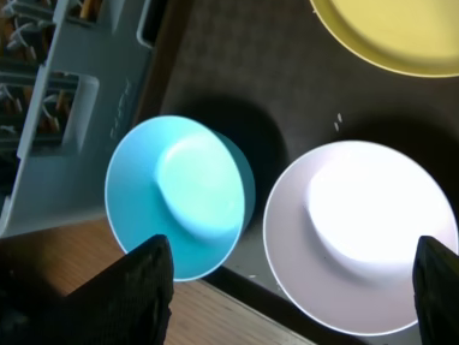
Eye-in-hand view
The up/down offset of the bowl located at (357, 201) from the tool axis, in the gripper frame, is 89 millimeters down.
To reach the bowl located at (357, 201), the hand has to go right.
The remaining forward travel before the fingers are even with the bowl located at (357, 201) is 155 millimeters.
